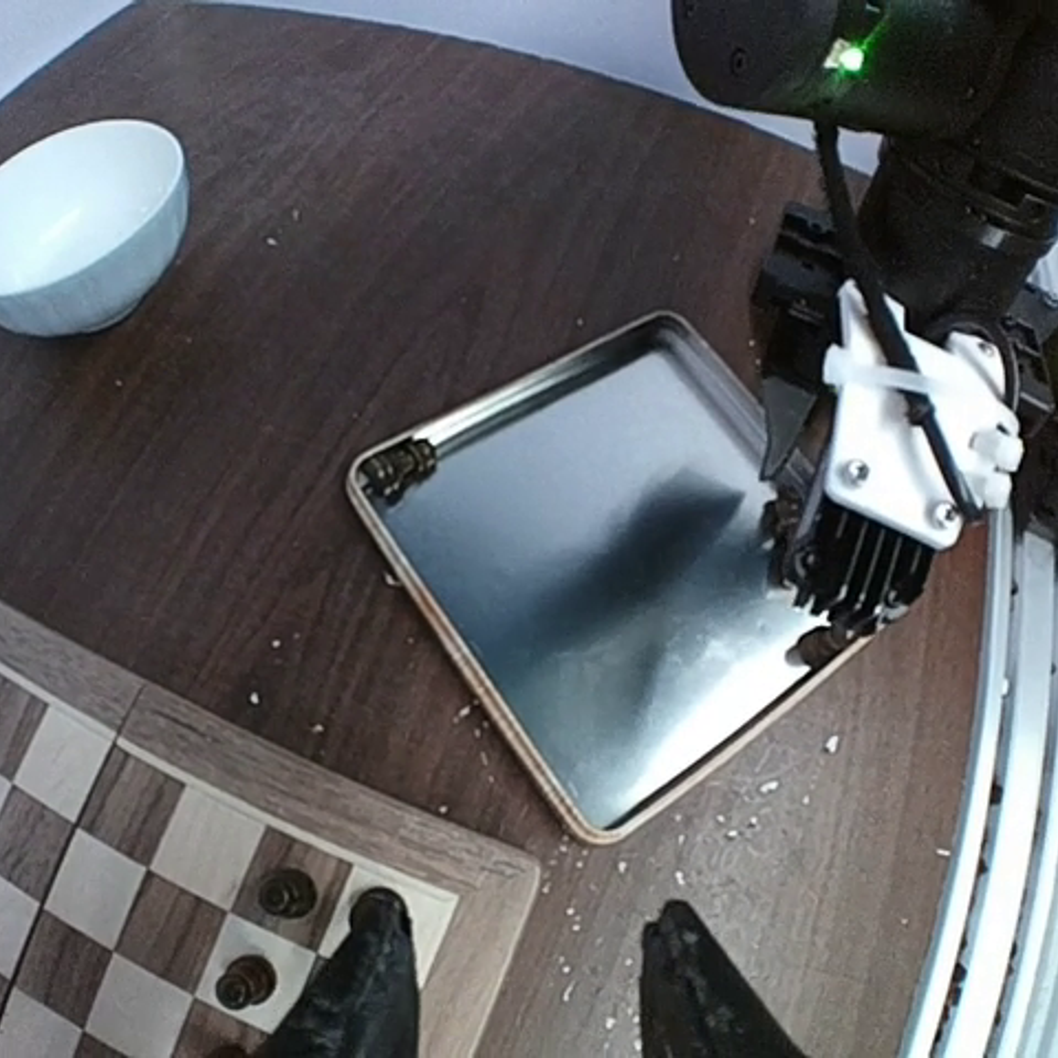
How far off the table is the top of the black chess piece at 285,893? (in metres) around 0.034 meters
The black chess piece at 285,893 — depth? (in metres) around 0.194 meters
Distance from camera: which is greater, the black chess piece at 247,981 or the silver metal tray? the silver metal tray
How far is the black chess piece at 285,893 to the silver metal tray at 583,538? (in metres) around 0.168 meters
